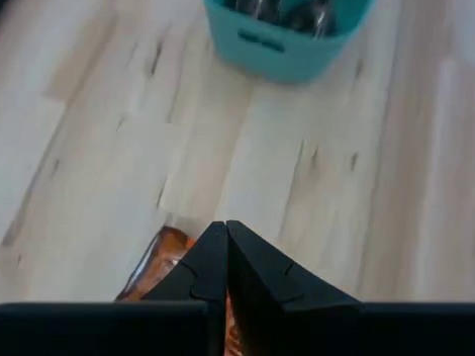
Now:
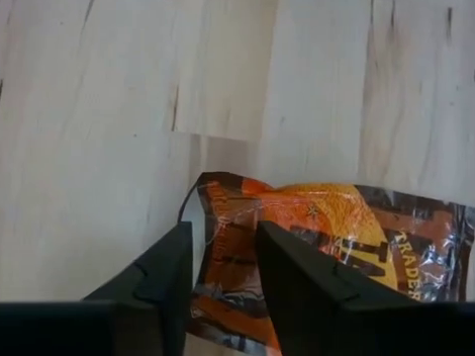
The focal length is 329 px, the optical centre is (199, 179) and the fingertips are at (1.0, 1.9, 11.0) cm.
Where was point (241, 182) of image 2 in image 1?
[186, 240]
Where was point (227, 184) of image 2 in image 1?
[178, 238]
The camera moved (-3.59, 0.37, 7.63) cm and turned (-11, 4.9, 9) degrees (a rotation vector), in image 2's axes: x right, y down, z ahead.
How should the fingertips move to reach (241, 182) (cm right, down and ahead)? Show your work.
Match in image 1: (186, 240)
Lens distortion: small
Corrected for the turn = (186, 240) rotated by (11, -4.9, -9) degrees = (163, 180)
Parallax in x = 163 − 241 = -78 px
Pixels from centre = 163 − 199 = -36 px
Depth = (focal length × move right − pixels from centre × move ahead) / parallax = (329 × (-3.59) − (-36) × 7.63) / (-78) = (-1181.11 − (-274.68)) / (-78) = -906.43 / (-78) = 11.6 cm
Right of the camera = (x − centre x) × depth / focal length = (241 − 199) × 11.6 / 329 = 1.5 cm
Down from the camera = (y − centre y) × depth / focal length = (182 − 179) × 11.6 / 329 = 0.1 cm
Offset = (right, down, depth) − fingertips = (1.5, 0.1, 11.6) − (1.0, 1.9, 11.0) = (0.5, -1.8, 0.6) cm
Between the fingers? maybe
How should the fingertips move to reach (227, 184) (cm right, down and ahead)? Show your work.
Match in image 1: (178, 238)
Lens distortion: small
Corrected for the turn = (178, 238) rotated by (11, -4.9, -9) degrees = (155, 179)
Parallax in x = 155 − 227 = -72 px
Pixels from centre = 155 − 199 = -44 px
Depth = (focal length × move right − pixels from centre × move ahead) / parallax = (329 × (-3.59) − (-44) × 7.63) / (-72) = (-1181.11 − (-335.72)) / (-72) = -845.39 / (-72) = 11.7 cm
Right of the camera = (x − centre x) × depth / focal length = (227 − 199) × 11.7 / 329 = 1.0 cm
Down from the camera = (y − centre y) × depth / focal length = (184 − 179) × 11.7 / 329 = 0.2 cm
Offset = (right, down, depth) − fingertips = (1.0, 0.2, 11.7) − (1.0, 1.9, 11.0) = (0.0, -1.7, 0.7) cm
Between the fingers? maybe
